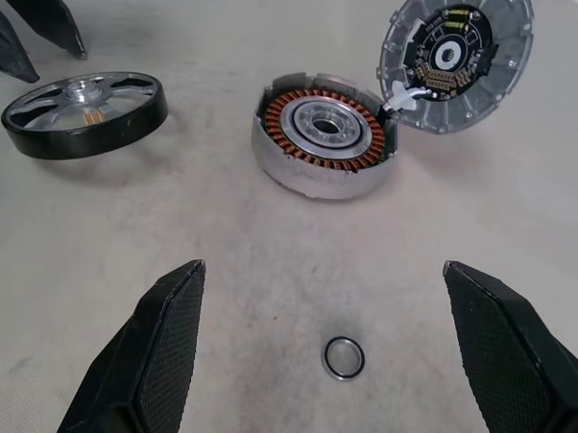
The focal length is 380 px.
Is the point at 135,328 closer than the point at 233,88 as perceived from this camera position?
Yes

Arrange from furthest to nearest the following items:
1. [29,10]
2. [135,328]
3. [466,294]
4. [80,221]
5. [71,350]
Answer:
[29,10]
[80,221]
[71,350]
[466,294]
[135,328]

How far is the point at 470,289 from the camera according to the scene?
9.0 cm

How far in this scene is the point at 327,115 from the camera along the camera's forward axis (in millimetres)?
241

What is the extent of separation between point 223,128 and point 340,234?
10.5 cm

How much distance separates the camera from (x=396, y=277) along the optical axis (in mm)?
200

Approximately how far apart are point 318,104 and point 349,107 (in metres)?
0.021

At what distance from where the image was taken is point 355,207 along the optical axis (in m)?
0.227

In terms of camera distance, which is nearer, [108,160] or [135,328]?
[135,328]

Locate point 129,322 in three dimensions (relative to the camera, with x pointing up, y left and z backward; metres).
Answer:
(-0.021, 0.032, -0.074)

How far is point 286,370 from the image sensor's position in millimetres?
161

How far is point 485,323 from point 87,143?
7.20 inches

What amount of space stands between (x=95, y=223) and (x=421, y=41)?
0.210m

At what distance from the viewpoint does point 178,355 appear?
8.0 cm

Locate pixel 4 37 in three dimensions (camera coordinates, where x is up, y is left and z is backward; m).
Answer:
(0.101, 0.161, -0.209)

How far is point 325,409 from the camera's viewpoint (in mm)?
154

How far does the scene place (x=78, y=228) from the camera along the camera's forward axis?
184mm
